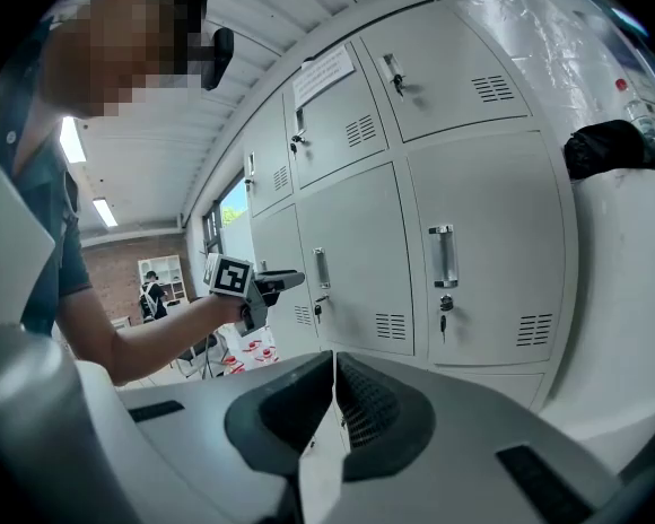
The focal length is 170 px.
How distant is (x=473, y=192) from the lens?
0.744ft

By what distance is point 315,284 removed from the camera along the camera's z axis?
491mm

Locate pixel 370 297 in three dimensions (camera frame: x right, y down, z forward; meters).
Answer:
(0.101, 0.083, 0.386)

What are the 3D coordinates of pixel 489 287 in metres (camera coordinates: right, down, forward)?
(0.283, 0.043, 0.228)

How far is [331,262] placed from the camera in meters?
0.443

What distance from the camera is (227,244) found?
270.8cm

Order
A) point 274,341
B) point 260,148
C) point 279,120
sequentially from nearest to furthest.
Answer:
point 279,120
point 260,148
point 274,341

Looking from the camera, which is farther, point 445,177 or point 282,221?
point 282,221

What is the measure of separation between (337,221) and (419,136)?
0.261 meters

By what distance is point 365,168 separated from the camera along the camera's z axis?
348 mm

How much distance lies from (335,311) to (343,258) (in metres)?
0.152

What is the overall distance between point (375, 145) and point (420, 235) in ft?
0.717

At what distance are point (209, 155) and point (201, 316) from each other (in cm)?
273.6

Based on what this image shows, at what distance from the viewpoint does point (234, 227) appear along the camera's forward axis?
2481mm

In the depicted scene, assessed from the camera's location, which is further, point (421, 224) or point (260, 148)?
point (260, 148)

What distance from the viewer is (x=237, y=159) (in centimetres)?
187.7

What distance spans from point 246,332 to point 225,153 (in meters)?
2.393

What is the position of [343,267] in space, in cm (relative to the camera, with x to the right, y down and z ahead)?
(4.1, 1.3, 42.1)

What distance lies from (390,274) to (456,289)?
13.5cm

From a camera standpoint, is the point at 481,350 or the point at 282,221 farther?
the point at 282,221

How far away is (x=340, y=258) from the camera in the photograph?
1.392ft

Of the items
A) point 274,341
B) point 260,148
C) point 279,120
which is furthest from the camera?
point 274,341

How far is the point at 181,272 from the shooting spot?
3.416 metres
